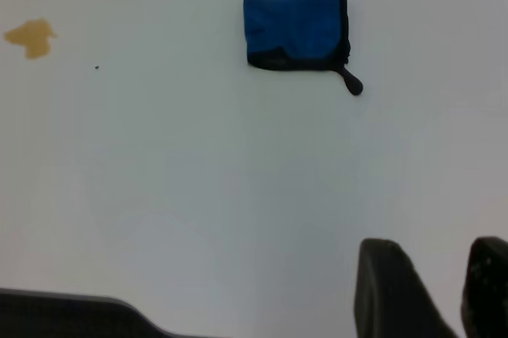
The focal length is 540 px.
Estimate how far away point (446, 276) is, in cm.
47.3
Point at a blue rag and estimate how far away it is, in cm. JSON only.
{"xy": [296, 32], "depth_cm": 59.9}
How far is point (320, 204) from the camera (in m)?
0.507
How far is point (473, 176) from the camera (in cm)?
52.3
